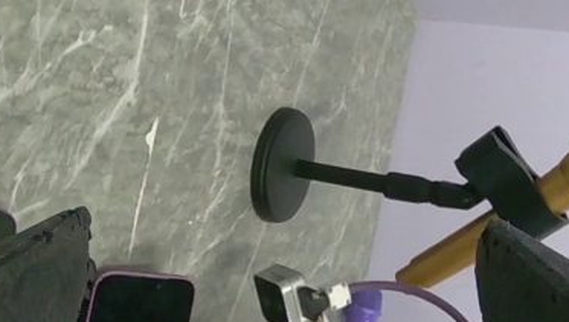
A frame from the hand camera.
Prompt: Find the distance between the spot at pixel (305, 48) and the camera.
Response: 64.9 cm

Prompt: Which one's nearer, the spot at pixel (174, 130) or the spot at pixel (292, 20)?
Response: The spot at pixel (174, 130)

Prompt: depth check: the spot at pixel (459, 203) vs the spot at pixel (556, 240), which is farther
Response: The spot at pixel (556, 240)

